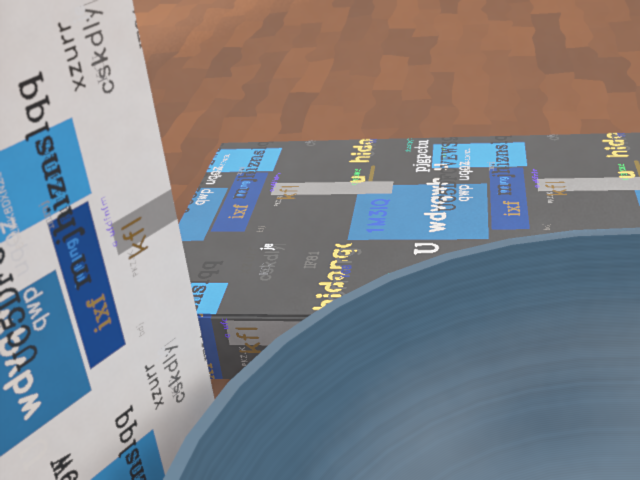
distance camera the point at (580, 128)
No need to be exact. 42 cm
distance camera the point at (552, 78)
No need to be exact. 48 cm
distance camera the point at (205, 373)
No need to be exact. 20 cm
